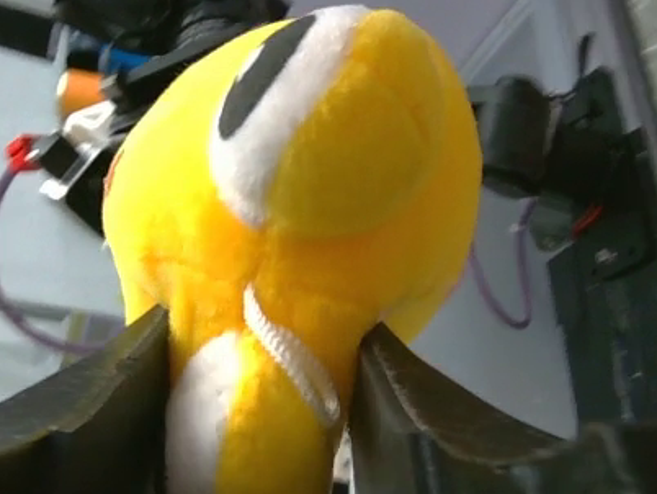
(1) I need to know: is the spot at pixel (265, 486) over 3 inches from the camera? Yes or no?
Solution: yes
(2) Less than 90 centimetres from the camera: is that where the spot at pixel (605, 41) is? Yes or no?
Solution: yes
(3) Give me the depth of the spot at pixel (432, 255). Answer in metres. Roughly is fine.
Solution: approximately 0.13 metres
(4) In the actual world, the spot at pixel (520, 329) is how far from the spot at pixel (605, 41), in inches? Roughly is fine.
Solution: approximately 11 inches
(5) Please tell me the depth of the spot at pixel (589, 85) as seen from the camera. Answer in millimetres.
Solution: approximately 608 millimetres
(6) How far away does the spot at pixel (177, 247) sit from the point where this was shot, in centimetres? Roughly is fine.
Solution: approximately 11 centimetres
